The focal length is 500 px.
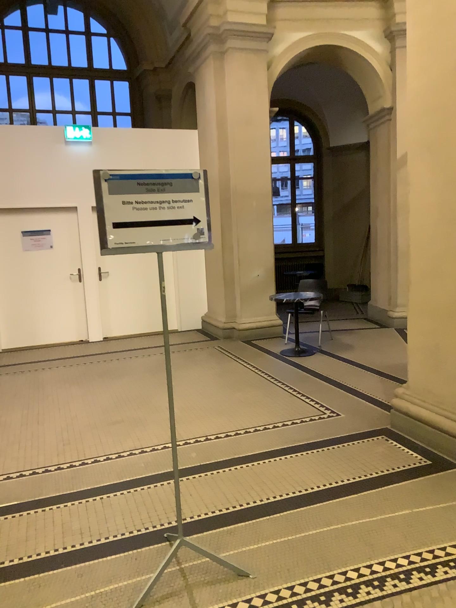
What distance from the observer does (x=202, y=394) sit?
4.73m

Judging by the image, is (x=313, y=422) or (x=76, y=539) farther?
(x=313, y=422)

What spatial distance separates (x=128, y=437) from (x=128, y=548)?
1371 mm

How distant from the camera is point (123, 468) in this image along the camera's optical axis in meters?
3.23

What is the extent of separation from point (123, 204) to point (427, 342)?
2354 millimetres

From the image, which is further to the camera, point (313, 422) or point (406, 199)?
point (313, 422)

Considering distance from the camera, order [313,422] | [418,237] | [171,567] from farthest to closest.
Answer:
[313,422], [418,237], [171,567]

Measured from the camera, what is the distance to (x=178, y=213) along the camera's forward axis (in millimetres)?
2066

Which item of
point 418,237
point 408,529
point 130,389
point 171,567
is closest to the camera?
point 171,567

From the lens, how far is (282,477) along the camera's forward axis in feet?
9.90

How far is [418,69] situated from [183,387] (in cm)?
334

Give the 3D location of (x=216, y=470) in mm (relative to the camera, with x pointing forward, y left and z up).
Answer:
(3137, 68, -1076)

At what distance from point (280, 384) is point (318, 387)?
1.25 ft

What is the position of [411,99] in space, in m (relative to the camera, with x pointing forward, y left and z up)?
(3.31, -1.21, 1.30)

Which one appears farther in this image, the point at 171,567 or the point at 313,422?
the point at 313,422

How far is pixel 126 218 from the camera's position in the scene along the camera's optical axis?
200 centimetres

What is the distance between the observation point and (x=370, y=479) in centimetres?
293

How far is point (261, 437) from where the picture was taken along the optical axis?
365 centimetres

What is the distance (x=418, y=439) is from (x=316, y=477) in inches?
33.9

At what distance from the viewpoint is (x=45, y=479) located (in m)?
3.10

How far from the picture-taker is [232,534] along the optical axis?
8.03 ft

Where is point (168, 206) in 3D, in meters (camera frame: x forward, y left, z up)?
(2.06, 0.24, 0.37)

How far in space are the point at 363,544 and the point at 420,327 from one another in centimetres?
164
